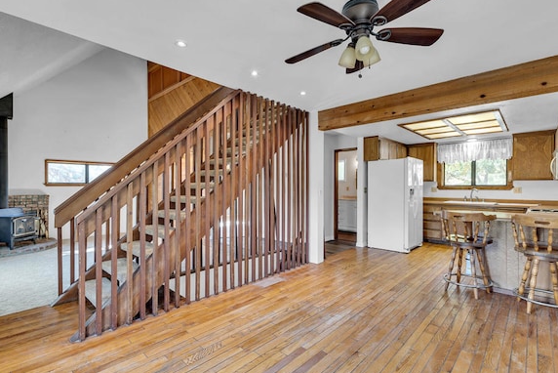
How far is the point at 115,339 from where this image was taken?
220 cm

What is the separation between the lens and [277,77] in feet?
10.5

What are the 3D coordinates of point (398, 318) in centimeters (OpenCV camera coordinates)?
(108, 120, 260)

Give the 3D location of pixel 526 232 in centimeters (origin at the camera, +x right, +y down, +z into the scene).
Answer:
(270, 51, 317)

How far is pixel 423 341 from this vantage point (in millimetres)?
2221

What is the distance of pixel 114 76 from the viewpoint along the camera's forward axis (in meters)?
7.59

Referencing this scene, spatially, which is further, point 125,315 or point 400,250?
point 400,250

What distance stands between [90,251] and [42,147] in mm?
3046

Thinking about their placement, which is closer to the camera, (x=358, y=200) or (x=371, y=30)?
(x=371, y=30)

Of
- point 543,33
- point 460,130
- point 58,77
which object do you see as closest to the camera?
point 543,33

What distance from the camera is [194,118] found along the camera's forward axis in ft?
11.8

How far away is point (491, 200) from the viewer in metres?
5.81

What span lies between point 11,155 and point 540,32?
8750mm

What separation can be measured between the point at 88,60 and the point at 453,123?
831 cm

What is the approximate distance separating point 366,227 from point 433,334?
350 cm

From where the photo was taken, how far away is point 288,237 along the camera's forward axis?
4.17 meters

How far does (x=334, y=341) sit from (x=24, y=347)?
7.65ft

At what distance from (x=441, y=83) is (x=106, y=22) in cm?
341

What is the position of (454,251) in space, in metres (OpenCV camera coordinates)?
(2.11, 0.78, 3.48)

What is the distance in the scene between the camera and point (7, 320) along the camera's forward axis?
2487mm

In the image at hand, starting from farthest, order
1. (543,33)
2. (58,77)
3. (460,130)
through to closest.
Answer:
(58,77) > (460,130) > (543,33)

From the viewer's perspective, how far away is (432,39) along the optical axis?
6.35 feet
